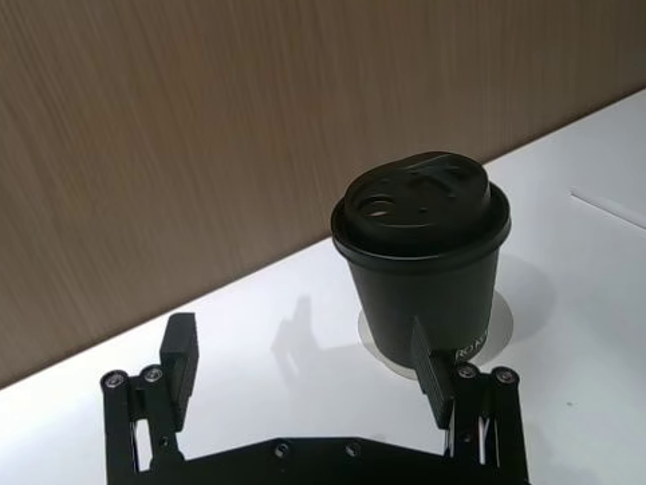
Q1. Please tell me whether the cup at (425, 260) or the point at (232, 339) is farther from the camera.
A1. point at (232, 339)

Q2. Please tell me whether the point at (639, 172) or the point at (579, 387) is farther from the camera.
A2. point at (639, 172)

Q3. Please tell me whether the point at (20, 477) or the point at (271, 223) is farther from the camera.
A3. point at (271, 223)

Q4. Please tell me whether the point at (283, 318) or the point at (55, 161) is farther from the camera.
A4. point at (283, 318)

